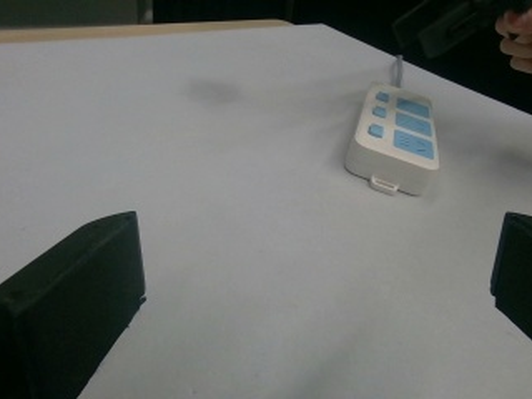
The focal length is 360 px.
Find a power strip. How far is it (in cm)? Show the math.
Position in the image: (393, 147)
Endpoints: (361, 114), (436, 140)
Span in pixels = √((436 − 361)² + (140 − 114)²) = 79 px
True span ≈ 7.0 cm
Depth = focal length × true span / span in pixels = 360 × 7.0 / 79 = 31.9 cm
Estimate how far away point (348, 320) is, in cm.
19.4
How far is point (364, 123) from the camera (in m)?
0.319
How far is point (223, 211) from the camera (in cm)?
23.7
